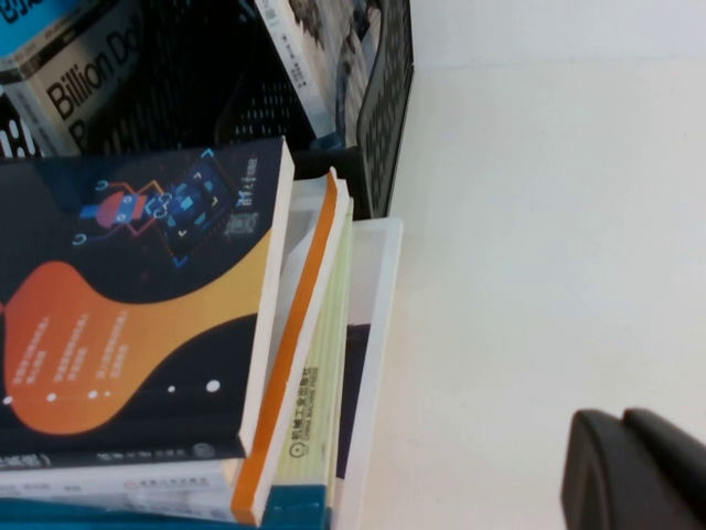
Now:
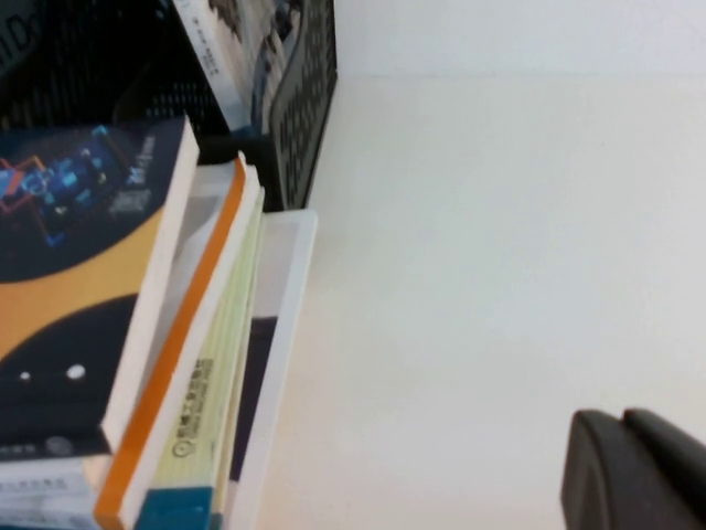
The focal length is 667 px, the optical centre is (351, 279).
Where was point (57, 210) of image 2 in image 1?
[180, 233]
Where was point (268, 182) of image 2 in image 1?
[356, 192]
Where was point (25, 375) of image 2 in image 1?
[172, 389]
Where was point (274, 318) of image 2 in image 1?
[367, 325]
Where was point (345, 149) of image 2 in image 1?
[423, 146]
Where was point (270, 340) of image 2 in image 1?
[365, 345]
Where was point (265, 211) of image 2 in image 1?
[354, 220]
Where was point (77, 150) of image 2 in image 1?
[190, 174]
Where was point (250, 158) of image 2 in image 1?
[341, 172]
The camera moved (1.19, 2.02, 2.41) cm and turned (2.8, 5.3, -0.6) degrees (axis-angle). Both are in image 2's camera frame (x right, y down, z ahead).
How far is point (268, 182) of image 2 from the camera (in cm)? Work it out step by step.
In image 1: (356, 192)
Lens distortion: small
Without the rotation = (356, 192) rotated by (-2.8, -5.3, 0.6) degrees = (295, 224)
Disparity in y = 224 - 182 = 42 px
Pixels from centre = 224 - 279 = -55 px
Depth = (focal length * move down - pixels from centre * move ahead) / disparity = (667 * 2.02 - (-55) * 2.41) / 42 = (1347.34 - (-132.55)) / 42 = 1479.89 / 42 = 35.2 cm
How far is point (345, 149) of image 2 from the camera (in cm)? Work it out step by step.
In image 1: (423, 146)
Lens distortion: small
Without the rotation = (423, 146) rotated by (-2.8, -5.3, 0.6) degrees = (362, 181)
Disparity in y = 181 - 149 = 32 px
Pixels from centre = 181 - 279 = -98 px
Depth = (focal length * move down - pixels from centre * move ahead) / disparity = (667 * 2.02 - (-98) * 2.41) / 32 = (1347.34 - (-236.18)) / 32 = 1583.52 / 32 = 49.5 cm
